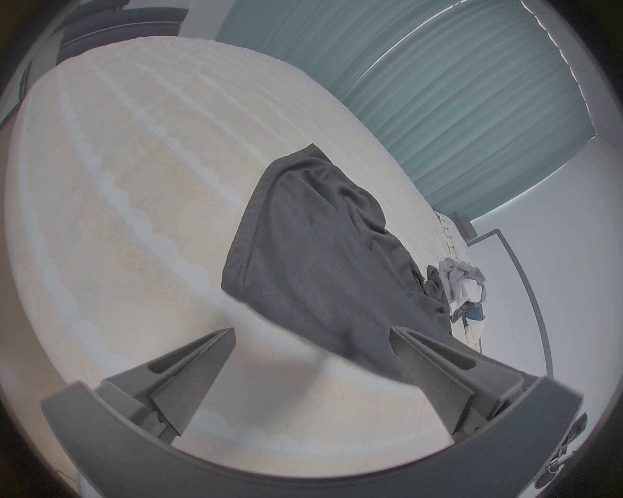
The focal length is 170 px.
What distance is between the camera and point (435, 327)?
0.26 metres

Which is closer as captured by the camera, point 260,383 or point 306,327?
point 260,383

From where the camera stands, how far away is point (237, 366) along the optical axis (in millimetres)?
91

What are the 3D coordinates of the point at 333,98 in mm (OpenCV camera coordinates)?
(143, -950, 834)

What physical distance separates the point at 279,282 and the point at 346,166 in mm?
310

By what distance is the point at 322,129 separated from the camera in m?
0.36

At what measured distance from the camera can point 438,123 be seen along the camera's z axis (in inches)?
37.51

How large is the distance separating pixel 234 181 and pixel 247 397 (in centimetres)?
18.0

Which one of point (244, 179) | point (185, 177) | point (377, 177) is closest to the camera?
point (185, 177)

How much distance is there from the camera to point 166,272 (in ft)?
0.29

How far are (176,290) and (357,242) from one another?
194 mm

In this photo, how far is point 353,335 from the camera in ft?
0.48

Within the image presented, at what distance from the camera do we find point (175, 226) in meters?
0.10

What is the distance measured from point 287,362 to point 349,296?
0.09 metres

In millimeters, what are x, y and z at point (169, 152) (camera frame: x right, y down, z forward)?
(-135, -92, 117)

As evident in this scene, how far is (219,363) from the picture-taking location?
2.79 inches

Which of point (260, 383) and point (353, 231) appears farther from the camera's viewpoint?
point (353, 231)

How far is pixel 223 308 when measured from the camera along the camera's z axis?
0.10m

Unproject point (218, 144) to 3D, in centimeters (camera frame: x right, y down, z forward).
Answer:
(-10.4, -11.7, 15.6)

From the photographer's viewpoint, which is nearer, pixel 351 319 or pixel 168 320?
pixel 168 320

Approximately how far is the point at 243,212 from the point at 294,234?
0.05m

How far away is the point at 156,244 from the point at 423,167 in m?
1.76

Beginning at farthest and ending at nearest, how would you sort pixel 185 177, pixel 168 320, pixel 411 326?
pixel 411 326 → pixel 185 177 → pixel 168 320
